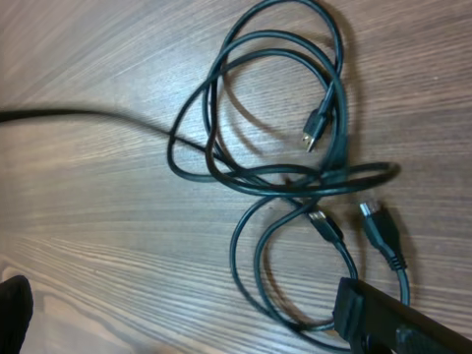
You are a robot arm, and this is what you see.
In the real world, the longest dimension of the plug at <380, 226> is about 5.0 centimetres.
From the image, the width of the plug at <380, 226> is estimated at 2.0 centimetres.
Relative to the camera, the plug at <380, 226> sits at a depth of 22.3 centimetres.
